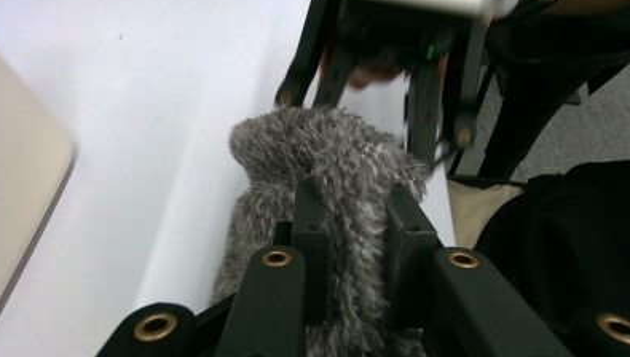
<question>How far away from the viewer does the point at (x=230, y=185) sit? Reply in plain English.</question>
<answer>Estimated at 29.0cm.</answer>
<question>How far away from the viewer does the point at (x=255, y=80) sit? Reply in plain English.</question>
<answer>Estimated at 35.0cm.</answer>
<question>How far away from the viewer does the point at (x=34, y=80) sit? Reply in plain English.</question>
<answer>Estimated at 34.0cm.</answer>
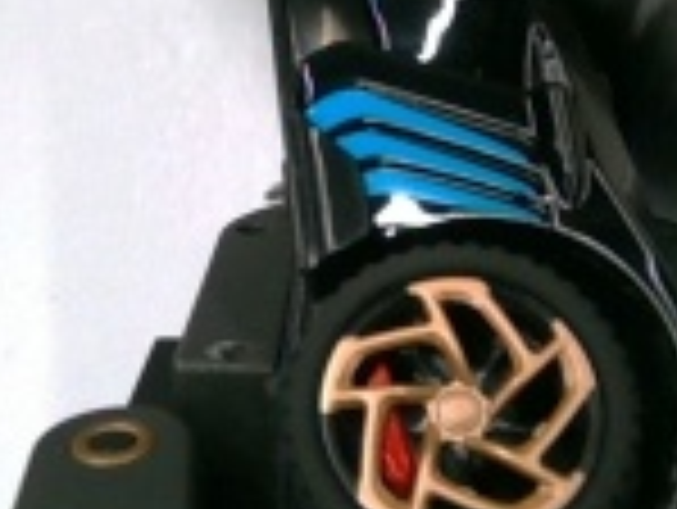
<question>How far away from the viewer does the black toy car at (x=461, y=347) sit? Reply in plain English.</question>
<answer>Estimated at 7.7cm.</answer>
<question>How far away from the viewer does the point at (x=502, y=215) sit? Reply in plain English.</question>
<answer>Estimated at 8.0cm.</answer>
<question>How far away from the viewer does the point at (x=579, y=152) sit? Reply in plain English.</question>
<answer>Estimated at 8.5cm.</answer>
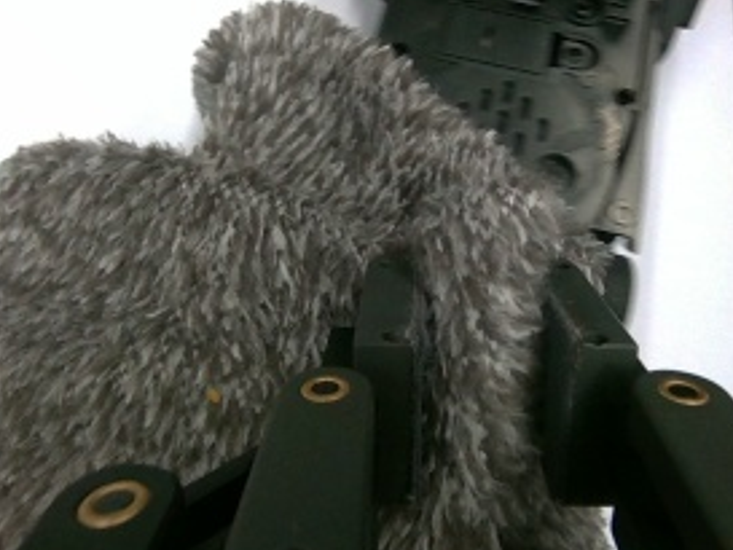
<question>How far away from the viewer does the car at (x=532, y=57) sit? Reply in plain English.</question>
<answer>Estimated at 12.8cm.</answer>
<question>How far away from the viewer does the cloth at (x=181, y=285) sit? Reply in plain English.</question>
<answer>Estimated at 9.6cm.</answer>
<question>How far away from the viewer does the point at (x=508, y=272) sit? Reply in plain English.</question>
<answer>Estimated at 8.3cm.</answer>
